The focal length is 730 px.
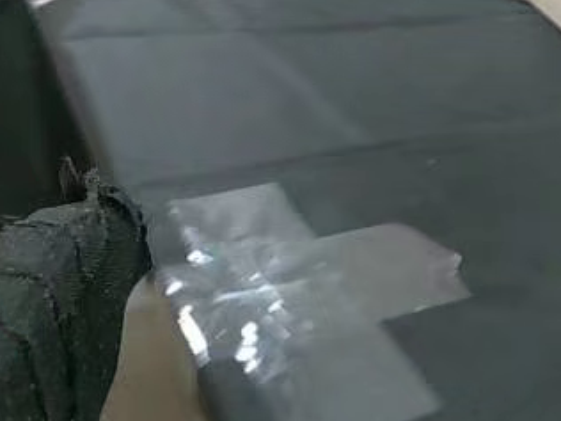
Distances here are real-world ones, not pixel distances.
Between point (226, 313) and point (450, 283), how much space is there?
9.1cm

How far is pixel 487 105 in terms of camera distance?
0.448 metres

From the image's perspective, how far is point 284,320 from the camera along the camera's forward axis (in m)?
0.268

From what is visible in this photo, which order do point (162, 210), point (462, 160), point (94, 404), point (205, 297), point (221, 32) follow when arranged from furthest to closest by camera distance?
point (221, 32)
point (462, 160)
point (162, 210)
point (205, 297)
point (94, 404)

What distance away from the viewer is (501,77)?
1.616 feet

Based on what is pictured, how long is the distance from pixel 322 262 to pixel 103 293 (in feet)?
0.698

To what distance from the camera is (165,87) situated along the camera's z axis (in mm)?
432

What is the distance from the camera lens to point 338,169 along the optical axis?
365 millimetres

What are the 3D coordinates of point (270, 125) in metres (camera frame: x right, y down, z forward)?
(-0.005, -0.047, 0.400)

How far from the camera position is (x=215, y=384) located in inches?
9.60

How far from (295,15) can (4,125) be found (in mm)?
432

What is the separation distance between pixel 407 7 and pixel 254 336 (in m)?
0.426

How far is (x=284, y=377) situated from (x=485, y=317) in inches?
3.29

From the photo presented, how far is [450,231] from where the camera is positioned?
324mm

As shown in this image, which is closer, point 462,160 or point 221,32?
point 462,160

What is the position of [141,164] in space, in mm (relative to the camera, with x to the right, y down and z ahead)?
(-68, -23, 358)

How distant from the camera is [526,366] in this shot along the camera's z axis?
25.4cm

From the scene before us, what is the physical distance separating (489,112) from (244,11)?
0.221 metres

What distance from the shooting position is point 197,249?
0.988ft

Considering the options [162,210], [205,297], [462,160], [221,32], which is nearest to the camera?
[205,297]

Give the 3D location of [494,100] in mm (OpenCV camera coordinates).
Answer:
(139, -71, 458)

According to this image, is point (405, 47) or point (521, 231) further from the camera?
point (405, 47)

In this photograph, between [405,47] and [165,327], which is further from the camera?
[405,47]
